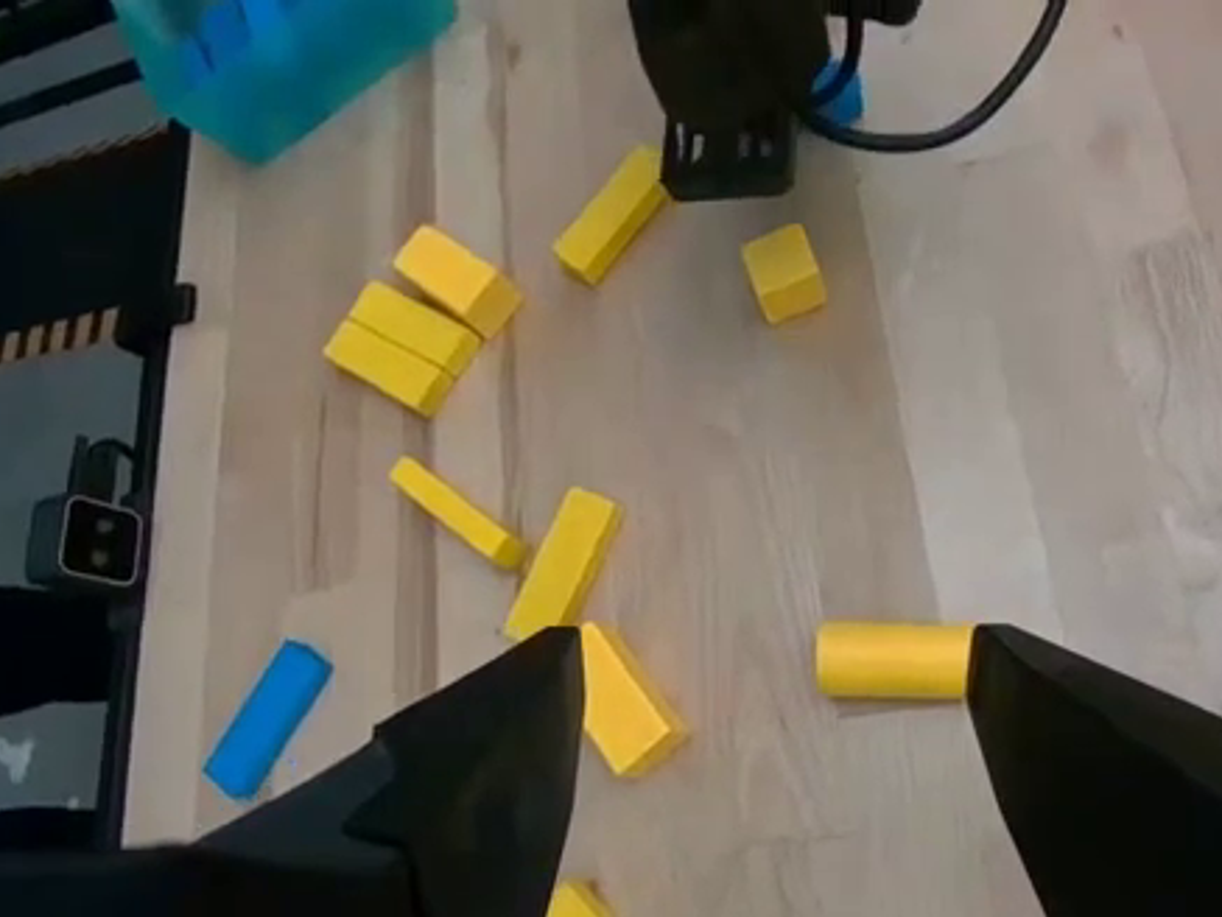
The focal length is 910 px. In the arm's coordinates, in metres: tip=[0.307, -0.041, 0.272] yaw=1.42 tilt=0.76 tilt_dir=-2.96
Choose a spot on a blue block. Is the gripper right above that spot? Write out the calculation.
Blue block: pixel (297, 672)
Spot straight below the gripper: (931, 784)
Offset right in the picture ≈ -0.296 m
Offset up in the picture ≈ 0.055 m
Picture right, in the arm's axes = (cos(yaw), sin(yaw)) = (cos(1.42), sin(1.42)) = (0.150, 0.989)
Picture up, in the arm's axes = (-sin(yaw), cos(yaw)) = (-0.989, 0.150)
Move = offset right × picture right + offset up × picture up = -0.296 × (0.150, 0.989) + 0.055 × (-0.989, 0.150) = (-0.099, -0.284) m
Goal = tip + move = (0.307, -0.041) + (-0.099, -0.284) = (0.208, -0.325) m
Length of the move = √((-0.099)² + (-0.284)²) = 0.301 m
Lined up (within 0.02 m)? 0.301 ≥ 0.02, so no
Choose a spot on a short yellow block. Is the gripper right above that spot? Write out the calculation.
Short yellow block: pixel (443, 266)
Spot straight below the gripper: (931, 784)
Offset right in the picture ≈ -0.220 m
Offset up in the picture ≈ 0.257 m
Picture right, in the arm's axes = (cos(yaw), sin(yaw)) = (cos(1.42), sin(1.42)) = (0.150, 0.989)
Picture up, in the arm's axes = (-sin(yaw), cos(yaw)) = (-0.989, 0.150)
Move = offset right × picture right + offset up × picture up = -0.220 × (0.150, 0.989) + 0.257 × (-0.989, 0.150) = (-0.287, -0.179) m
Goal = tip + move = (0.307, -0.041) + (-0.287, -0.179) = (0.020, -0.220) m
Length of the move = √((-0.287)² + (-0.179)²) = 0.338 m
Lined up (within 0.02 m)? 0.338 ≥ 0.02, so no
